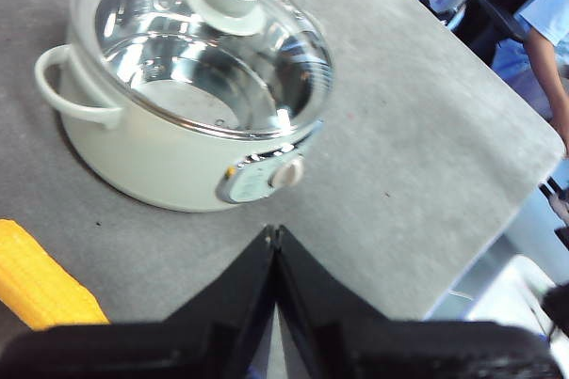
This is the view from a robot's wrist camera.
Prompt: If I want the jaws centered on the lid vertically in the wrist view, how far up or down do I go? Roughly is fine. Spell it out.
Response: Up two centimetres.

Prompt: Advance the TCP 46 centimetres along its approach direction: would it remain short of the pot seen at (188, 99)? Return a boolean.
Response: False

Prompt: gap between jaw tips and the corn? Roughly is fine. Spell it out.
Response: Twenty-six centimetres.

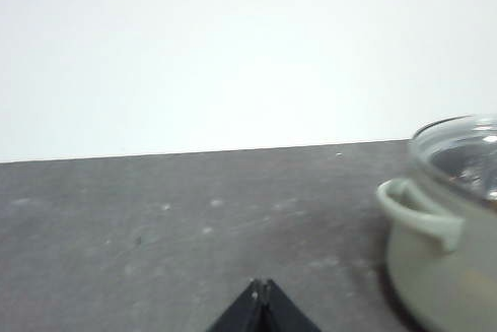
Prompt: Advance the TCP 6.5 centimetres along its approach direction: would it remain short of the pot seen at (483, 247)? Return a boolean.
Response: True

